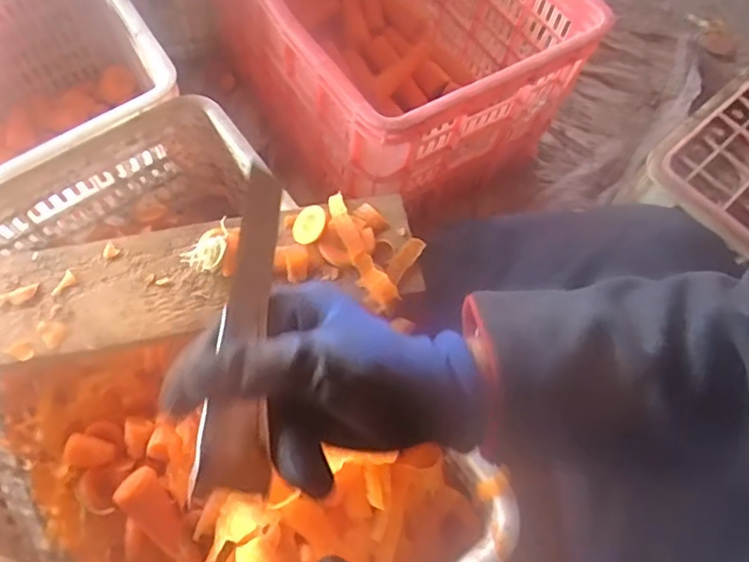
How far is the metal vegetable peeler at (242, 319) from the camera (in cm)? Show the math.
Opposite edges: (264, 168), (204, 501)
Actual size ≈ 17.2 cm
Size in pixels = √((264 - 204)² + (501 - 168)²) = 338 px
Focal length ≈ 600 px
Depth = focal length × actual size / size in pixels = 600 × 17.2 / 338 = 30.5 cm
